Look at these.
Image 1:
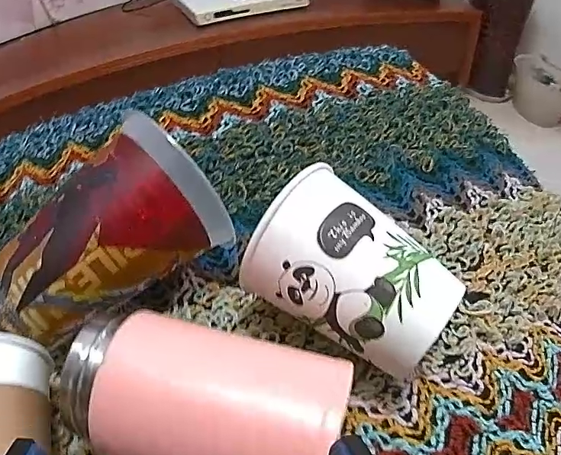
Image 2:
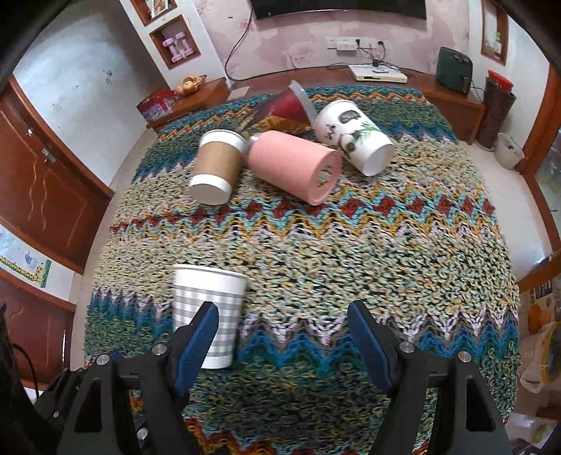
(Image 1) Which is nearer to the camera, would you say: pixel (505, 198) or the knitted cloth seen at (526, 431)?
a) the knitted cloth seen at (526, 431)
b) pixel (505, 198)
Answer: a
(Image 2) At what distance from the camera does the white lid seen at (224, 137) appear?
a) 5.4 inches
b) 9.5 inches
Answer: b
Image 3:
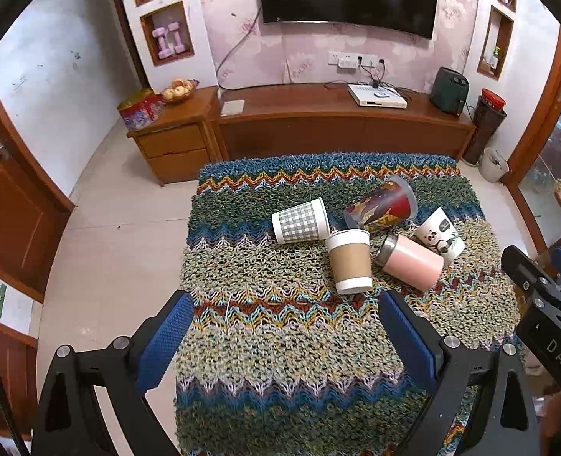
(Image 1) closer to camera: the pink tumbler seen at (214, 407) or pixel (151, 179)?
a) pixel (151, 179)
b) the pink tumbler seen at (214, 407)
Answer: b
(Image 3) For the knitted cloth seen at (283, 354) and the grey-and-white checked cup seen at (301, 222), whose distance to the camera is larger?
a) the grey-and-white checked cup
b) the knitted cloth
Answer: a
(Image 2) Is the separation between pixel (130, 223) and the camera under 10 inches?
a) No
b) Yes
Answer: a
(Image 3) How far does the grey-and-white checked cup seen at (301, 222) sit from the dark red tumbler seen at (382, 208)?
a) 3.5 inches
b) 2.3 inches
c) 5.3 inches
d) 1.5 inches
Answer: c
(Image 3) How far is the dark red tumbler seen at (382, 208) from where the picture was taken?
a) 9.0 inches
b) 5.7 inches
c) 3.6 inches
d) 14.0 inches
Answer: d
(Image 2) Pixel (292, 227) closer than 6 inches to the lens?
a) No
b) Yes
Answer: a
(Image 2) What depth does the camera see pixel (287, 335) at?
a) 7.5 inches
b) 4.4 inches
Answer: a
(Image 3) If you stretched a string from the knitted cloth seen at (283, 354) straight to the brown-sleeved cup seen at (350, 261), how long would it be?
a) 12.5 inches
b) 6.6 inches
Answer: b
